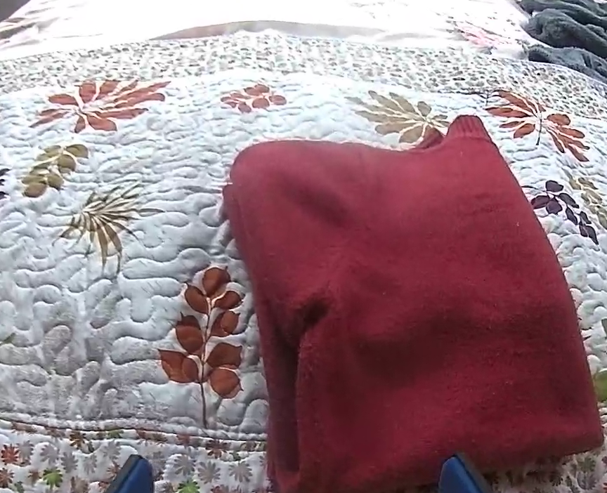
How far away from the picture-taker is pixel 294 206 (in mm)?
294

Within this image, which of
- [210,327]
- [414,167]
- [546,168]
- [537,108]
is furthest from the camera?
[537,108]

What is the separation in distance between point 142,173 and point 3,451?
26.8 centimetres

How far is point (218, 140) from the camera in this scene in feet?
1.40

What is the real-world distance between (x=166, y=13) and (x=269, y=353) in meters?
0.79

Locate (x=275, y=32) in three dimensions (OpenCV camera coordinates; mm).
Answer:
(-44, -371, 675)

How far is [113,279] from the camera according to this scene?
29.7 centimetres

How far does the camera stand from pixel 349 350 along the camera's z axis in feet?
0.76

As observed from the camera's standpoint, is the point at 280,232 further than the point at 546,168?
No

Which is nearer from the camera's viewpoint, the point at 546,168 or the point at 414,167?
the point at 414,167

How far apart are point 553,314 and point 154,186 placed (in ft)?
1.11

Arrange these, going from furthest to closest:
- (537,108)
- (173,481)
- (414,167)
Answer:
(537,108) → (414,167) → (173,481)

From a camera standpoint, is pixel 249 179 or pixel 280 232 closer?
pixel 280 232

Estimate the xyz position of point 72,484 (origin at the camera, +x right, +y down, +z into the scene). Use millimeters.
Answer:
(-145, 139, 207)

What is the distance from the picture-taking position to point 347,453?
20.4 cm

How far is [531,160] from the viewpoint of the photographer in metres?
0.46

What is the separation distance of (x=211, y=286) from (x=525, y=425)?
0.24 metres

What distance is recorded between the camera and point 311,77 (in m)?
0.56

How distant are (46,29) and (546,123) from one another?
94.1cm

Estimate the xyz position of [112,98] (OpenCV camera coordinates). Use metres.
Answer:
(-0.239, -0.201, 0.495)

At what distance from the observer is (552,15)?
2.782ft

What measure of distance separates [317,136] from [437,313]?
10.02 inches

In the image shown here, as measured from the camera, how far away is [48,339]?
264 mm
